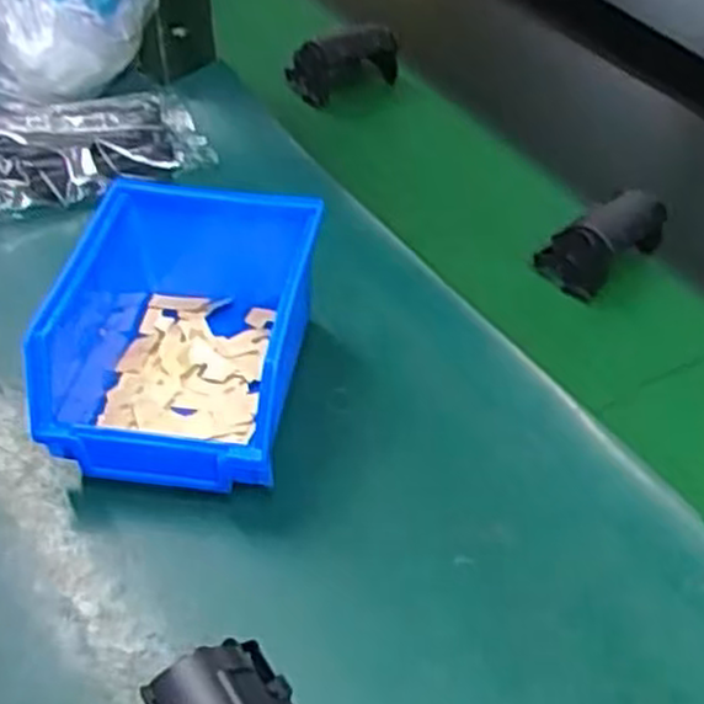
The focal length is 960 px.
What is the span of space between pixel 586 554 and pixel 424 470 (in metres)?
0.086

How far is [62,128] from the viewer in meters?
0.614

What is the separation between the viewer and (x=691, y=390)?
49.6 centimetres

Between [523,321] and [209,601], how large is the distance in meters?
0.249

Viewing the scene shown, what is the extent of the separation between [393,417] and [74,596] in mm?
170

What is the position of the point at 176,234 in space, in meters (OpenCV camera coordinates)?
(-0.089, -0.059, 0.501)

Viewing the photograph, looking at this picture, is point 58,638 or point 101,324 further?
point 101,324

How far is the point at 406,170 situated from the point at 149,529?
0.316m

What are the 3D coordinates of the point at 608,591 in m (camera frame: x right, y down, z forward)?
(0.112, 0.105, 0.406)

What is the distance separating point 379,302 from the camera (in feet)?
1.779

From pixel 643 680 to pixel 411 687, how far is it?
95 millimetres

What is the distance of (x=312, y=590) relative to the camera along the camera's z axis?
1.354 ft

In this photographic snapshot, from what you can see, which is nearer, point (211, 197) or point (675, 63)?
point (211, 197)

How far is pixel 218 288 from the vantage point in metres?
0.524

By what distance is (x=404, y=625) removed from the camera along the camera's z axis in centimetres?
39.9

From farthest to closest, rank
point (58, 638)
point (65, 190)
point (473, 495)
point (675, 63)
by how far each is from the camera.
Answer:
point (675, 63) → point (65, 190) → point (473, 495) → point (58, 638)

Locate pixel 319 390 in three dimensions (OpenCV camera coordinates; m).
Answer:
(-0.016, 0.020, 0.495)

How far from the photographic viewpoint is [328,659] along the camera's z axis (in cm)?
38.9

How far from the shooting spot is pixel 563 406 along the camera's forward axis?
473 mm

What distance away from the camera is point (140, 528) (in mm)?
441

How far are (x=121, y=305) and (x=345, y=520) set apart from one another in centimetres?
18.0

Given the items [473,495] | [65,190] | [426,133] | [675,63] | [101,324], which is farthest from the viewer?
[675,63]

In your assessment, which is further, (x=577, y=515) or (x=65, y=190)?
(x=65, y=190)
